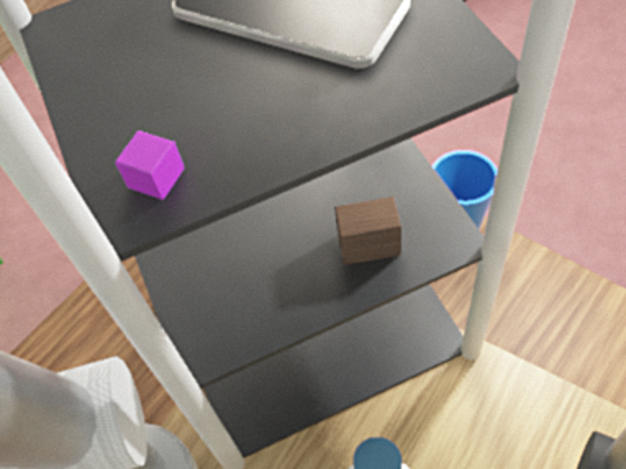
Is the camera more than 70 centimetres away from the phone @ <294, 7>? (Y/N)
N
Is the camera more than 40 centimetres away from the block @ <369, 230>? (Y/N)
Y
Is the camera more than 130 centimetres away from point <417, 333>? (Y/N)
N
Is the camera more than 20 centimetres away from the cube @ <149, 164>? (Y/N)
Y
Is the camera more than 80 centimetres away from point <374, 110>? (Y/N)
N
